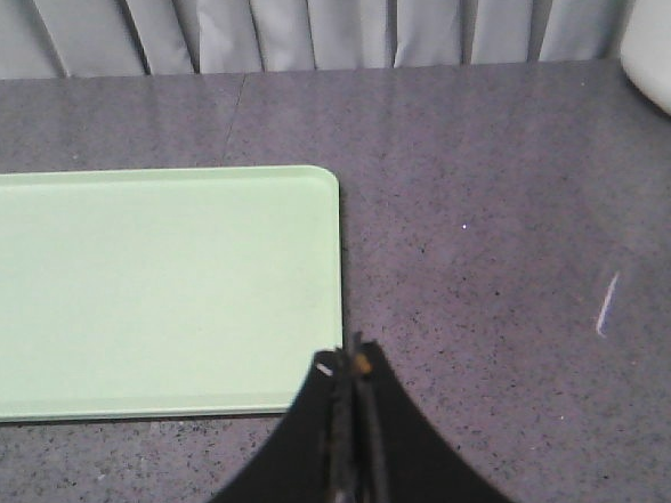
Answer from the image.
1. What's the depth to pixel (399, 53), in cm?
70.4 centimetres
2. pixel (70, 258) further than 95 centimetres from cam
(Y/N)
N
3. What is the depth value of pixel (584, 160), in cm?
53.9 centimetres
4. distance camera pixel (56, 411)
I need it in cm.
35.3 centimetres
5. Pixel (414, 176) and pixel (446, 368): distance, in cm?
21.9 centimetres
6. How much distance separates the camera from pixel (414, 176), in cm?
53.0 centimetres
